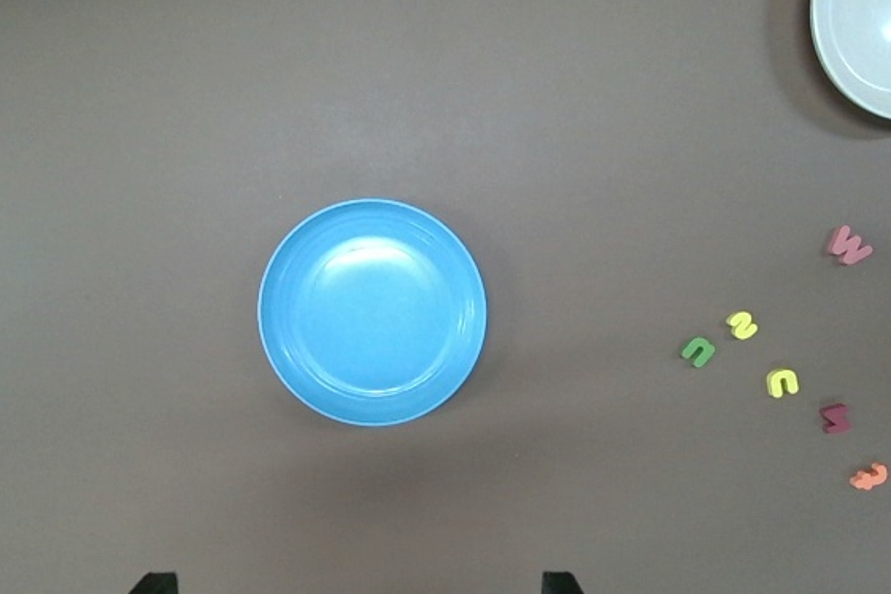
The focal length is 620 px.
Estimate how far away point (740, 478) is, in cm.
57.7
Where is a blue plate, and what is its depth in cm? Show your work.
Position in the image: (372, 307)
Endpoints: (259, 312), (485, 312)
Span in pixels = 485 - 259 = 226 px
Real span ≈ 19.5 cm
Distance = focal length · real span / span in pixels = 620 · 19.5 / 226 = 53.5 cm
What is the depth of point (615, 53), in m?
0.52
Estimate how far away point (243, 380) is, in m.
0.57
